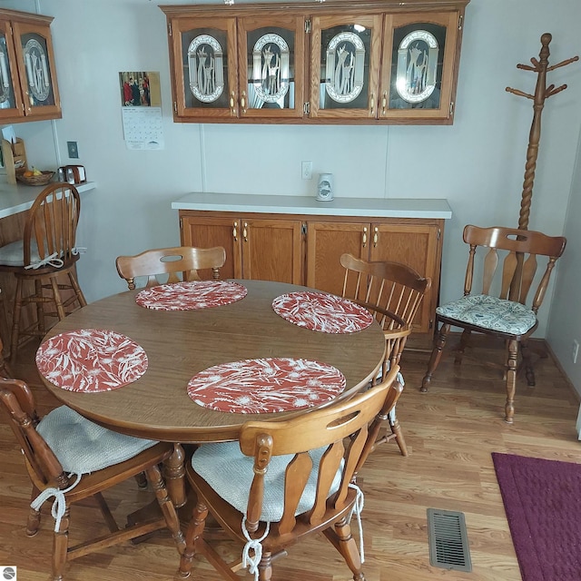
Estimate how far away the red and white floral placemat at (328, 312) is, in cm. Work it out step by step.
Opposite edges: (272, 303), (373, 322)
Actual span ~ 38.6 cm
Span in the image = sqrt((373 - 272)**2 + (322 - 303)**2) = 103 px
Focal length ~ 550 px
Depth = focal length * actual span / span in the image = 550 * 38.6 / 103 = 206.1 cm
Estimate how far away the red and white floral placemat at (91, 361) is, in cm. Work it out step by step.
Opposite edges: (35, 360), (148, 360)
Actual span ~ 34.9 cm
Span in the image = 148 - 35 = 113 px
Depth = focal length * actual span / span in the image = 550 * 34.9 / 113 = 169.9 cm
